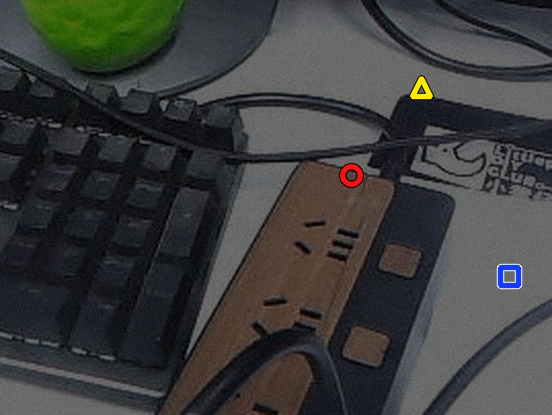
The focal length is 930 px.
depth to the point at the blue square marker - 399 mm.
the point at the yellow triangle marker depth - 488 mm.
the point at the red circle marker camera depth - 394 mm.
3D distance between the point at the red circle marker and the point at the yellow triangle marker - 116 mm.
